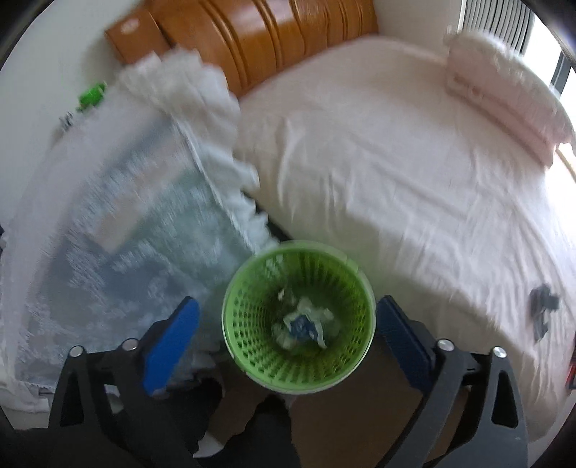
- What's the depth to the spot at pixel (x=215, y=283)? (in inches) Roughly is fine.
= 15
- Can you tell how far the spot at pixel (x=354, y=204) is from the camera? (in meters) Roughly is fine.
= 0.46
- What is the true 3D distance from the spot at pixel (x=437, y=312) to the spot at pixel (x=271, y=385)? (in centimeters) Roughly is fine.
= 35
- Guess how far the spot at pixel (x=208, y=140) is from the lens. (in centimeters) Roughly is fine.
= 24
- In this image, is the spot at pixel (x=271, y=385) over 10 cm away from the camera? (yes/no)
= yes
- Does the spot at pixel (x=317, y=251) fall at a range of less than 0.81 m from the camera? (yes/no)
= yes
